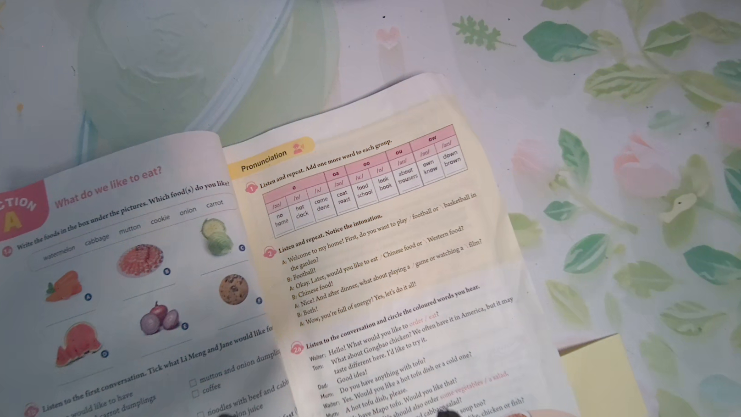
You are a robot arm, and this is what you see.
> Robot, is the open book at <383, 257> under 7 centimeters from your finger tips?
no
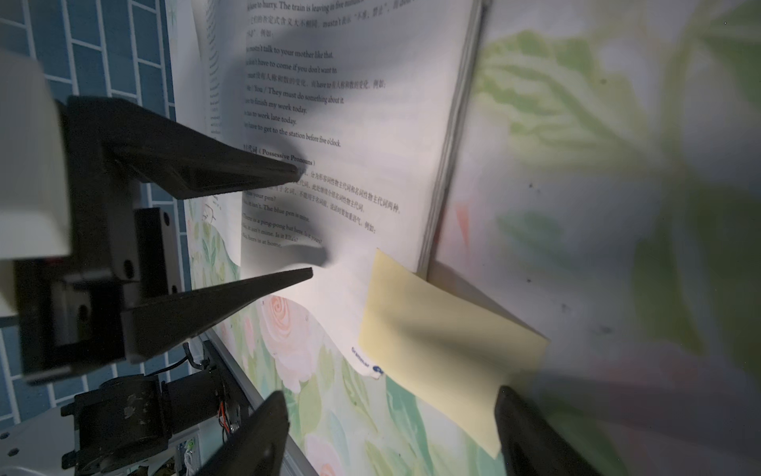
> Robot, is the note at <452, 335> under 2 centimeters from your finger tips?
no
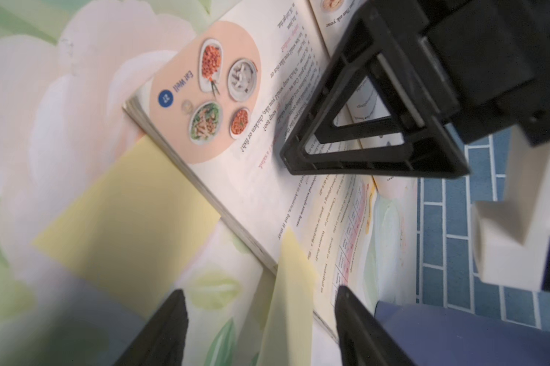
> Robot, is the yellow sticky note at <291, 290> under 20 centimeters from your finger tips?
yes
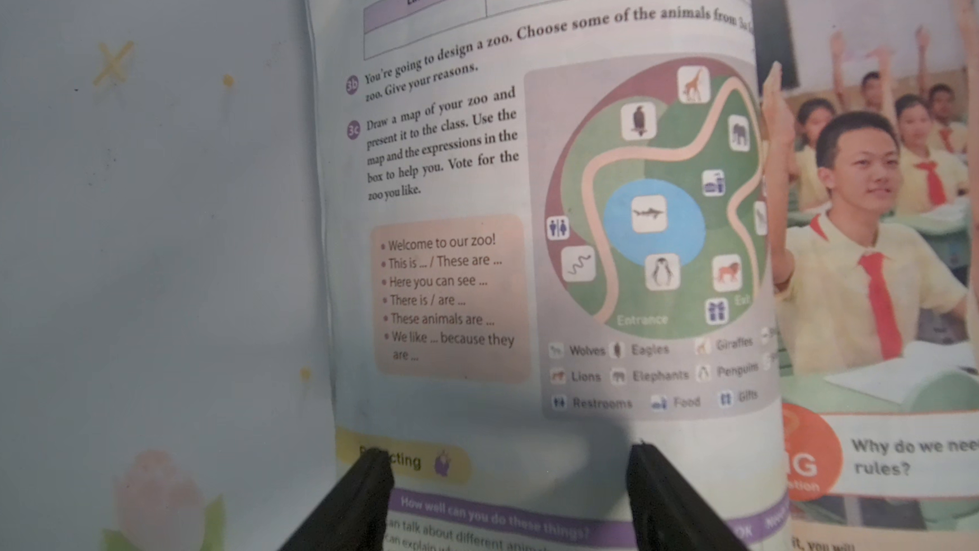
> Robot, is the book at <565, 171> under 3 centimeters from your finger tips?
no
